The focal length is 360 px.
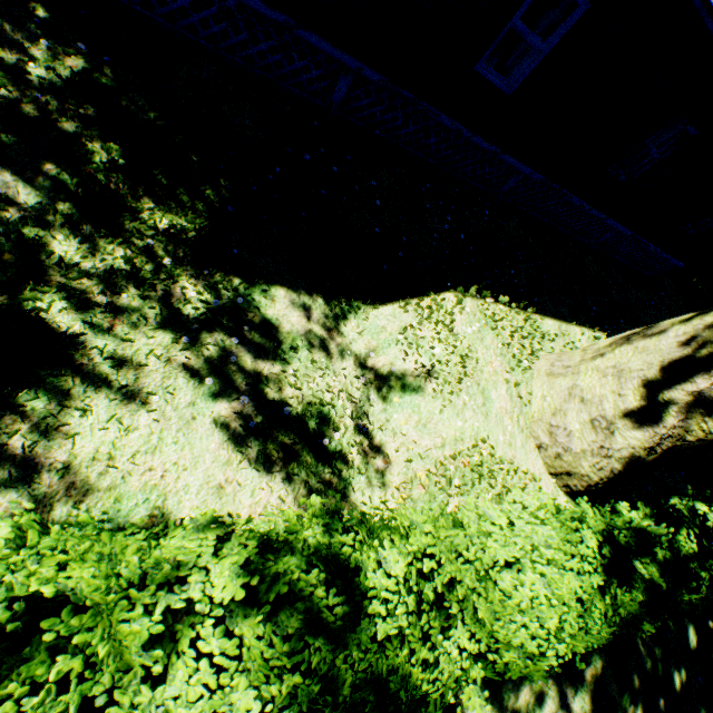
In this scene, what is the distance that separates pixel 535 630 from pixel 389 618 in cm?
158

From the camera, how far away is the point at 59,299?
3.42 m

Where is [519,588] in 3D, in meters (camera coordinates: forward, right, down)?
(2.80, 1.28, 1.83)

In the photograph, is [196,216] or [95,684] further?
[196,216]

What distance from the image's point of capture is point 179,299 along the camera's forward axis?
407 centimetres

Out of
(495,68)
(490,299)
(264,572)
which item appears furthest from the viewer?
(495,68)

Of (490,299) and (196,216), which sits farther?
(490,299)

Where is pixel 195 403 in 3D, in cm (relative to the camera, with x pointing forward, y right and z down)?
(374, -169, 50)

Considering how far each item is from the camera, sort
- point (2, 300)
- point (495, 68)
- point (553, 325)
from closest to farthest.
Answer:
point (2, 300) → point (553, 325) → point (495, 68)

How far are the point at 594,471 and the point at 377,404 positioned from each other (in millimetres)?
3357

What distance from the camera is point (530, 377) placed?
6395 mm

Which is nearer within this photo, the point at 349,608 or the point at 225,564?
the point at 225,564

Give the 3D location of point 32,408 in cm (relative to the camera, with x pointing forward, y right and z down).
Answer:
(304, -276, 44)

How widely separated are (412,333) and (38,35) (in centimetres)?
602

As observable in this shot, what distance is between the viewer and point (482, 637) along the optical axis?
253 cm

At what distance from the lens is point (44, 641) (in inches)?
59.9

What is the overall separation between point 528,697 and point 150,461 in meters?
5.31

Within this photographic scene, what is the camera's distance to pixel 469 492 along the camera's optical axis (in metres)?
4.57

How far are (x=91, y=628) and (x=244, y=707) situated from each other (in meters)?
1.88

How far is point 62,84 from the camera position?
432 cm

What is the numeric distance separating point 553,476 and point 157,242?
21.1 ft

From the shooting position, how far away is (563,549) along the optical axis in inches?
132

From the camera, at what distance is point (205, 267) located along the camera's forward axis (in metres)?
4.37
